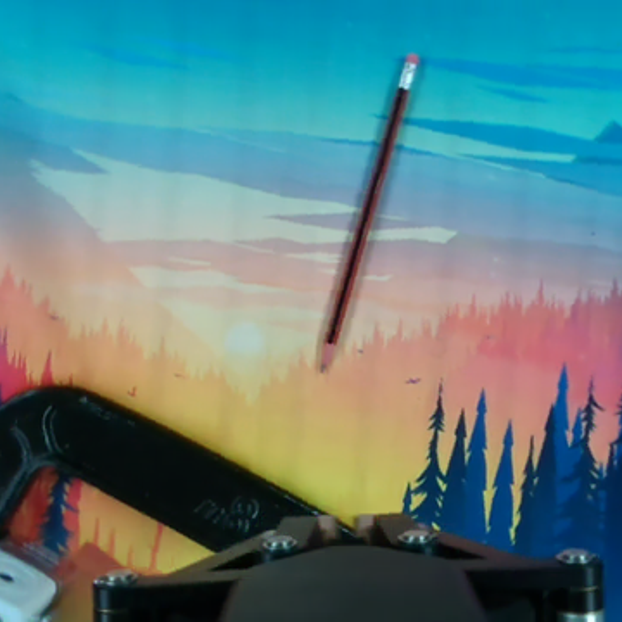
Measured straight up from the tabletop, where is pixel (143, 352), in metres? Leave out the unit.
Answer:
0.000
